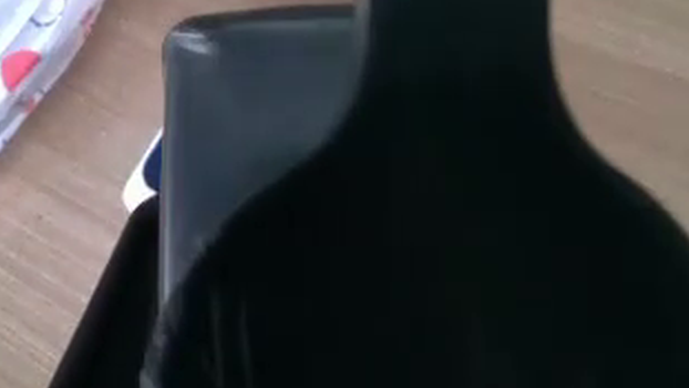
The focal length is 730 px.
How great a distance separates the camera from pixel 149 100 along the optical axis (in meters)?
0.443

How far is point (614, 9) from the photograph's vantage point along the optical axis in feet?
1.480

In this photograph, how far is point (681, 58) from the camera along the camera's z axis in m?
0.437

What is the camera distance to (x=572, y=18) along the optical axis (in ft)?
1.480

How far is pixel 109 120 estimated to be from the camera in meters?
0.440

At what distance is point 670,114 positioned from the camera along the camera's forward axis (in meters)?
0.425

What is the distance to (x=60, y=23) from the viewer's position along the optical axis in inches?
15.99

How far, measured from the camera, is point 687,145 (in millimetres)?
418
